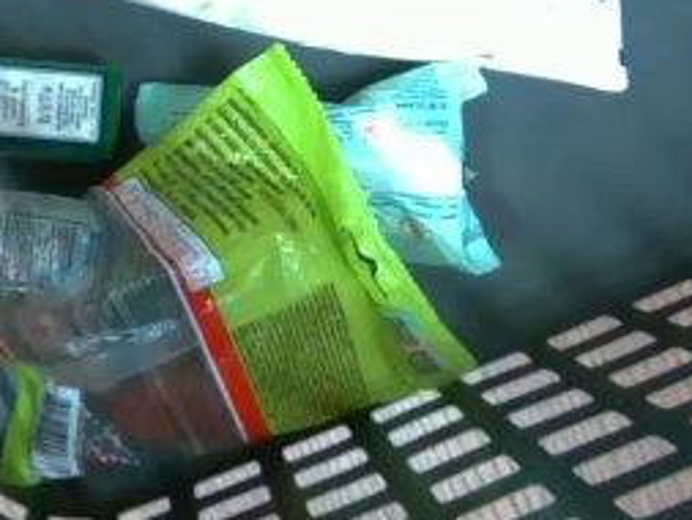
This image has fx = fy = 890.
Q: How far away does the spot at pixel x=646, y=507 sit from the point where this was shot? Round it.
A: I'd say 23 cm.
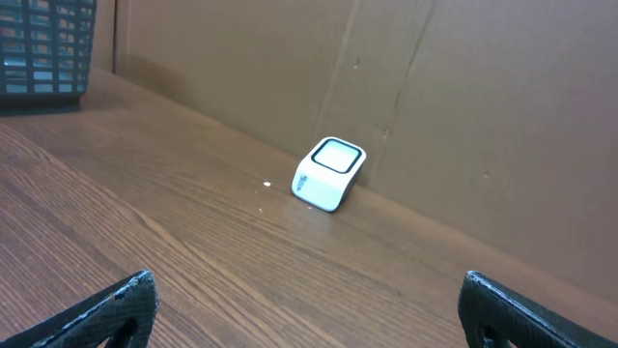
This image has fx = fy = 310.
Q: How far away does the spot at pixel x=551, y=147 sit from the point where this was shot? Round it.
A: I'd say 50 cm.
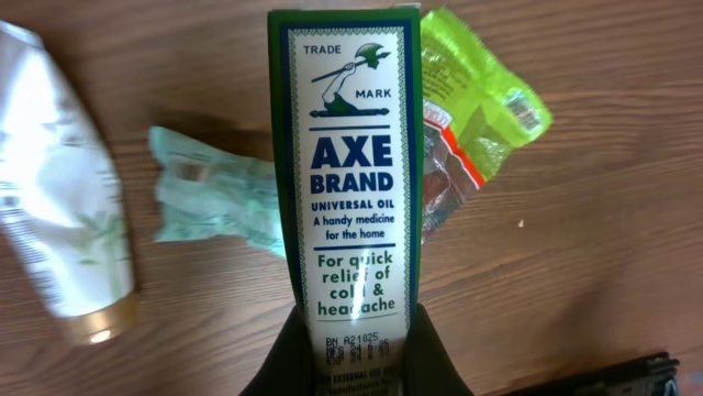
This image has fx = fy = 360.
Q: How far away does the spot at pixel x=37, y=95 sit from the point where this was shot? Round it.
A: I'd say 19 cm.
